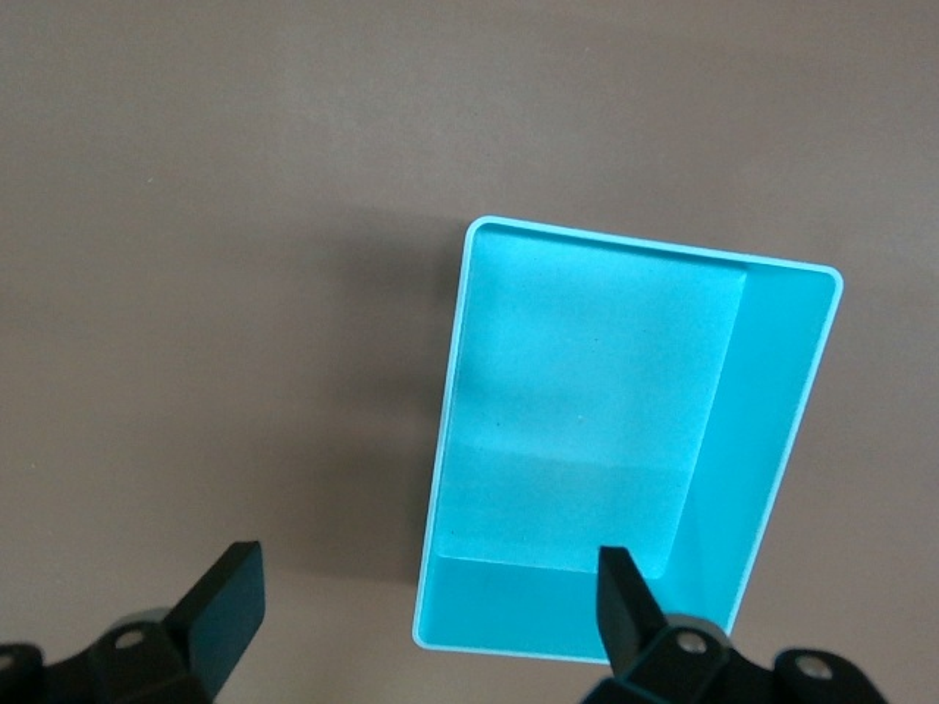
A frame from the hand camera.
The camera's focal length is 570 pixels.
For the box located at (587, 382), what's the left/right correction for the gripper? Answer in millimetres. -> right 110
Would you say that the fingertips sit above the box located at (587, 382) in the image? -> no
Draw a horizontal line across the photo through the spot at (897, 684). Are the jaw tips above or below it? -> above
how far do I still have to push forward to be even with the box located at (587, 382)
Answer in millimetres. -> 315
